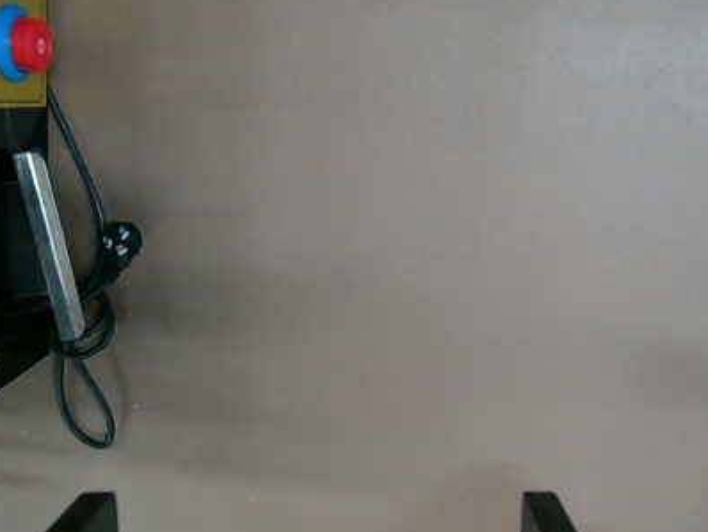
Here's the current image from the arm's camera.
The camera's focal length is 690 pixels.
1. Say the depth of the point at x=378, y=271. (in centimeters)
61.7 cm.
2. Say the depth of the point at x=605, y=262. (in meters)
0.597 m.
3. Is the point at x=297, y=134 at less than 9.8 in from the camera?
No.
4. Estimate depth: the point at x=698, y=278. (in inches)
23.4 in.
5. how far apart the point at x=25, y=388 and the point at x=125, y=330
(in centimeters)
11.9 cm.
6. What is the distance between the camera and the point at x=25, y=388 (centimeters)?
67.7 cm.
